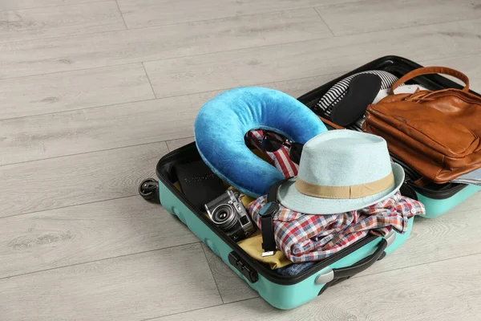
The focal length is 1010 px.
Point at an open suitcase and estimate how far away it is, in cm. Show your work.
Pixel: (325, 268)
Endpoints: (204, 241), (474, 186)
Size in the image = sqrt((474 - 204)**2 + (241 - 186)**2) = 276 px
Physical size ~ 61.3 cm
Depth = focal length * physical size / size in the image = 1010 * 61.3 / 276 = 224.3 cm
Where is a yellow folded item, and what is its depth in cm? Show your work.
Pixel: (257, 251)
Endpoints: (242, 240), (287, 265)
Size in the image = sqrt((287 - 242)**2 + (265 - 240)**2) = 51 px
Physical size ~ 11.3 cm
Depth = focal length * physical size / size in the image = 1010 * 11.3 / 51 = 223.8 cm
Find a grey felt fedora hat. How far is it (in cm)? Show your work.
Pixel: (341, 173)
Endpoints: (277, 193), (399, 165)
Size in the image = sqrt((399 - 277)**2 + (193 - 165)**2) = 125 px
Physical size ~ 27.1 cm
Depth = focal length * physical size / size in the image = 1010 * 27.1 / 125 = 219.0 cm
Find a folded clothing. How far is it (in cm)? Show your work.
Pixel: (335, 225)
Endpoints: (260, 227), (425, 213)
Size in the image = sqrt((425 - 260)**2 + (227 - 213)**2) = 166 px
Physical size ~ 36.2 cm
Depth = focal length * physical size / size in the image = 1010 * 36.2 / 166 = 220.3 cm
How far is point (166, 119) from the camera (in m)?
2.812
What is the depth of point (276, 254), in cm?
218.6
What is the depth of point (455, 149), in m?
2.388
